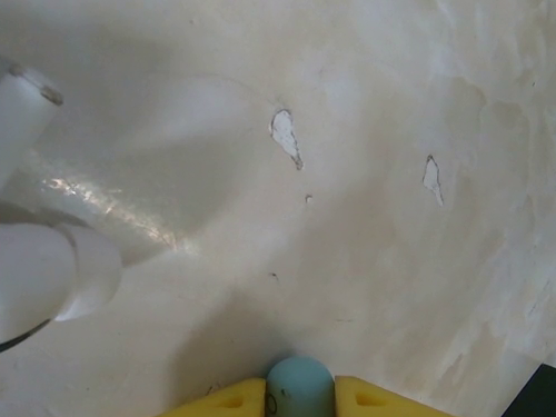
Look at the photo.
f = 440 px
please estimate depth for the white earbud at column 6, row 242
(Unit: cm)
approx. 5.0 centimetres
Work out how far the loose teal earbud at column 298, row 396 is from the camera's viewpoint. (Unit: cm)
approx. 8.3 centimetres
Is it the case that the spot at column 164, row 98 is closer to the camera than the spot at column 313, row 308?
yep
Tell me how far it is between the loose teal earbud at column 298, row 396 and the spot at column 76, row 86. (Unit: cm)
approx. 6.6 centimetres
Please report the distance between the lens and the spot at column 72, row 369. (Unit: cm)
approx. 6.6 centimetres
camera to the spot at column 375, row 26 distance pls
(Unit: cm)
approx. 9.2 centimetres
